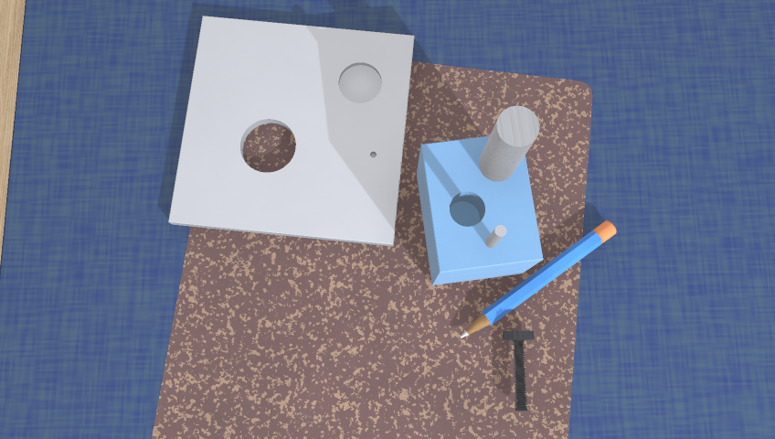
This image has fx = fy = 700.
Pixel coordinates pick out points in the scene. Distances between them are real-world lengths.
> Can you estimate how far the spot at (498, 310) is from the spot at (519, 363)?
about 3.5 cm
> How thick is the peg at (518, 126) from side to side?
about 2.1 cm
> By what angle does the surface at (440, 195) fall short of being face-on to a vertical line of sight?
about 0°
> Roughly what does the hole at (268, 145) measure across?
about 3.7 cm
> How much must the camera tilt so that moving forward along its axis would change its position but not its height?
about 79°
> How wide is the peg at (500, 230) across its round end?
about 0.6 cm
